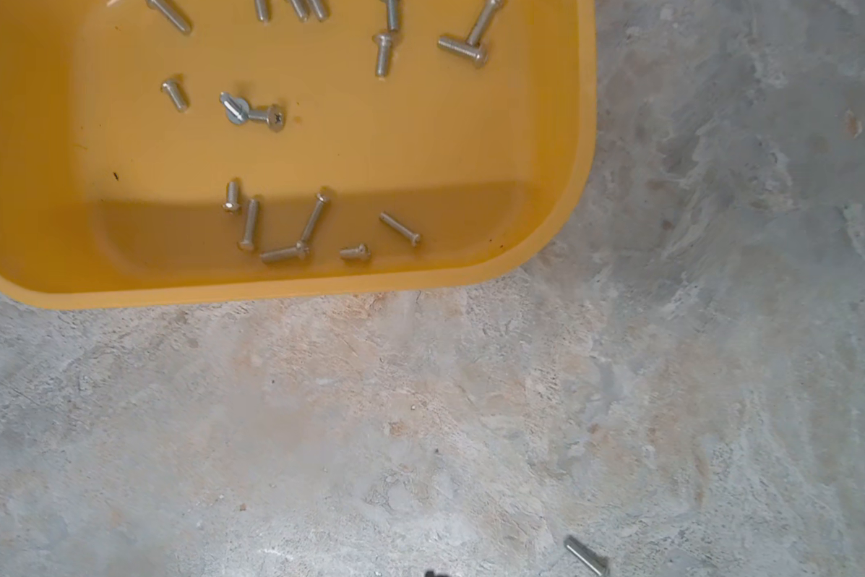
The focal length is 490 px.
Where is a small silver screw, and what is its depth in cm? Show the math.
Location: (449, 41)
Edges: (440, 36), (486, 60)
Span in the image = √((486 − 440)² + (60 − 36)²) = 52 px
True span ≈ 2.5 cm
Depth = focal length × true span / span in the image = 490 × 2.5 / 52 = 23.6 cm
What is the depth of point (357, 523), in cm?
24.5
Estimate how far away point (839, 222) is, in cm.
21.9
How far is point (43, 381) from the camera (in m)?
0.263
